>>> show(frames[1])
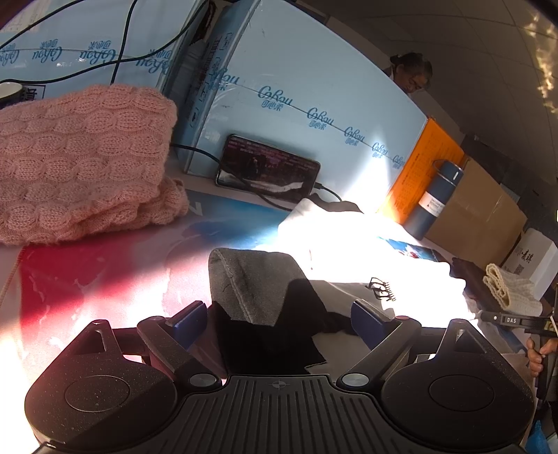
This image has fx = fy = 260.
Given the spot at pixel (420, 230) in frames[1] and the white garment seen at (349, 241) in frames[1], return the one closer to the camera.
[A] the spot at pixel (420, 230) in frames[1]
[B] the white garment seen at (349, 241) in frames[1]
B
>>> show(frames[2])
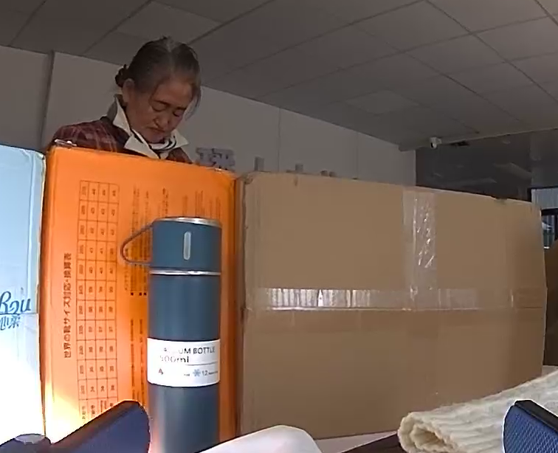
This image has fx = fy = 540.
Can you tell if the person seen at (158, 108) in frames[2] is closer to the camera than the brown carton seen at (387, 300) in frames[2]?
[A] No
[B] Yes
A
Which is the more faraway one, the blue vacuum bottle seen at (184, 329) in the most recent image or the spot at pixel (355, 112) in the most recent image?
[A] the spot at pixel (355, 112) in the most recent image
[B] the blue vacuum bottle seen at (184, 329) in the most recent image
A
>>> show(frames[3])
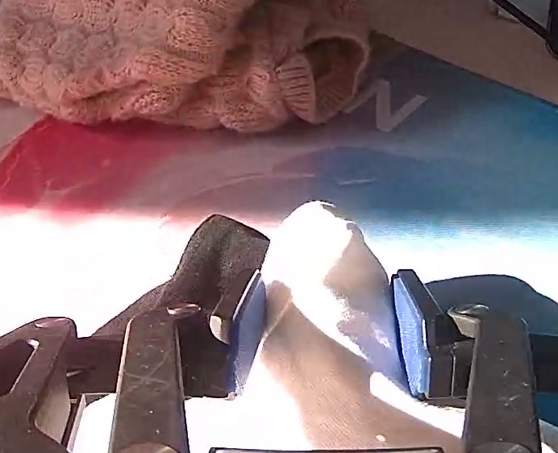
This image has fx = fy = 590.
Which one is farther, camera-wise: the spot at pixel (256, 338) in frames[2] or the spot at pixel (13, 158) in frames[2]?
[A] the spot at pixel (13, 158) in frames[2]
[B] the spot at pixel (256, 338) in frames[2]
B
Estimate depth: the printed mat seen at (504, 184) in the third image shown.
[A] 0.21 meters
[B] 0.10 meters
A
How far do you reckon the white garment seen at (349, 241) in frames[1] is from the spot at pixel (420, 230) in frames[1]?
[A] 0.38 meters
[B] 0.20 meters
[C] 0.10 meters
A
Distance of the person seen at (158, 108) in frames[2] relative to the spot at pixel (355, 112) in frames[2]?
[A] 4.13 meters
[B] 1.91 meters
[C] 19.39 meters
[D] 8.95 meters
A
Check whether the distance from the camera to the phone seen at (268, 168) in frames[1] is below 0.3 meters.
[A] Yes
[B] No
B
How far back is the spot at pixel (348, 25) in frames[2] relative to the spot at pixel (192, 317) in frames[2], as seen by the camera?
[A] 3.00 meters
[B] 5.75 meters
A
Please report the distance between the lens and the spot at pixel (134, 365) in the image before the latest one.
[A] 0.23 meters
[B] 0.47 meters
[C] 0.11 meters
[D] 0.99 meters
B
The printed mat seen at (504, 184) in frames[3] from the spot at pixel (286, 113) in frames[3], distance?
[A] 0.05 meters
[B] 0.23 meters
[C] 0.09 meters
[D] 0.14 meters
C
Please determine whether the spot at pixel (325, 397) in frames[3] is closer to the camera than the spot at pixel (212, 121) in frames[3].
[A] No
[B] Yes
B
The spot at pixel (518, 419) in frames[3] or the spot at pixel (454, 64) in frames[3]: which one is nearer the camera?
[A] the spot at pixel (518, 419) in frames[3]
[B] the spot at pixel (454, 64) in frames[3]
A
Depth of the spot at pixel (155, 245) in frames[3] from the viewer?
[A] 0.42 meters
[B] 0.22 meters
B
